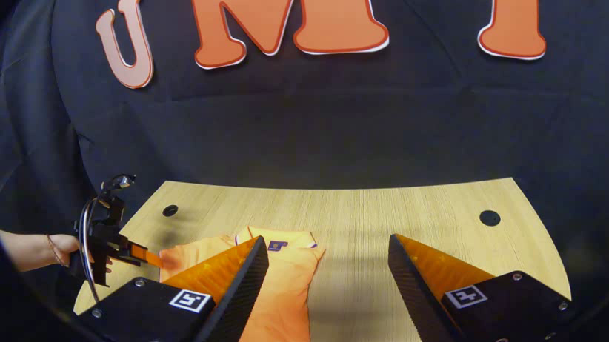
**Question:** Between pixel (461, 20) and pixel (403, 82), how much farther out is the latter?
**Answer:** About 0.117 m.

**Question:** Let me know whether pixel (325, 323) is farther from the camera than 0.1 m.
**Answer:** yep

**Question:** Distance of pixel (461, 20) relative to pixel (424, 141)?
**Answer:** Looks like 0.278 m.

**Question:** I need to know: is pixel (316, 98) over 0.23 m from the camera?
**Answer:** yep

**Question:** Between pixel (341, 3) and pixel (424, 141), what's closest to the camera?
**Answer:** Pixel (341, 3), it seems.

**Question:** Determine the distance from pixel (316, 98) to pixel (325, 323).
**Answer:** About 0.447 m, straight-line.

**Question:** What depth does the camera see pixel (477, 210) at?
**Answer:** It's 0.437 m away.

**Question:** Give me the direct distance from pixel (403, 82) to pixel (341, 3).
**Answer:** The distance is about 0.182 m.

